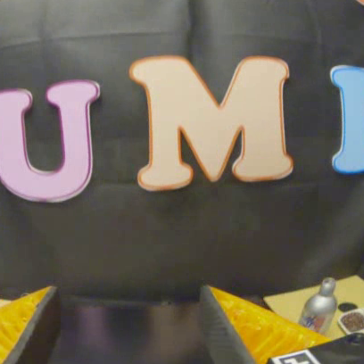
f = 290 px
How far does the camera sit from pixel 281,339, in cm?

8.8 cm

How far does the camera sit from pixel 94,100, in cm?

59.7 cm

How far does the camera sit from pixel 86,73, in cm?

58.7 cm

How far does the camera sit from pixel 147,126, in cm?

61.8 cm

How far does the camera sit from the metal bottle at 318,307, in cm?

41.8 cm

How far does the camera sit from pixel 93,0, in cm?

56.3 cm

